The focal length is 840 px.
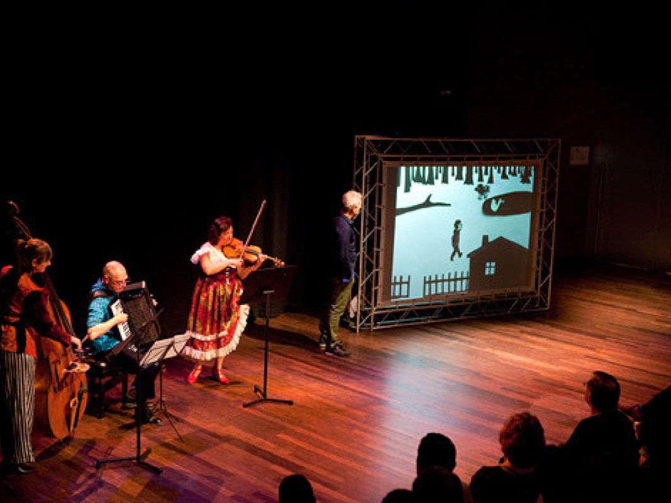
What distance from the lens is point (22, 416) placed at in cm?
480

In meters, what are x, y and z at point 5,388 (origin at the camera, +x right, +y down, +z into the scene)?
(-1.88, 0.78, 4.73)

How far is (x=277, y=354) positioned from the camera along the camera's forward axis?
7.56 metres

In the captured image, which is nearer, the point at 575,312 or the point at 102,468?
the point at 102,468

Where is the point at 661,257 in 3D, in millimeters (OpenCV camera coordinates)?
(4798, 88, 12420)

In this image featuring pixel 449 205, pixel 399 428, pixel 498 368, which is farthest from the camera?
pixel 449 205

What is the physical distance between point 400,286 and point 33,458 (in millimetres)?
4383

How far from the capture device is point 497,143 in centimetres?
992

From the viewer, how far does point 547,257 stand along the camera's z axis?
38.0 ft

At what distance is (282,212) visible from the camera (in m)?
8.65

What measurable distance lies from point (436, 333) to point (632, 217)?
5.70 metres

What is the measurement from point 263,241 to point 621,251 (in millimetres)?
6702

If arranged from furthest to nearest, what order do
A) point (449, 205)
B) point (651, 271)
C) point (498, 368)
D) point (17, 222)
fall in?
point (651, 271) → point (449, 205) → point (498, 368) → point (17, 222)

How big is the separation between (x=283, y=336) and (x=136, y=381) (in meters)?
2.87

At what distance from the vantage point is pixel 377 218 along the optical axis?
8.38 meters

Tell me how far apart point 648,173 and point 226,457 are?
366 inches

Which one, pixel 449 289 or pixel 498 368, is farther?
pixel 449 289

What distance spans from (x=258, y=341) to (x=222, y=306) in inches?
68.6

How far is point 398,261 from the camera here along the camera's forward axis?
27.5ft

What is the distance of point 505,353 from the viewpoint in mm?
7752

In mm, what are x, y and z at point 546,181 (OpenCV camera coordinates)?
(2302, -767, 9189)

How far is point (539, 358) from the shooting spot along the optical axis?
7.62m
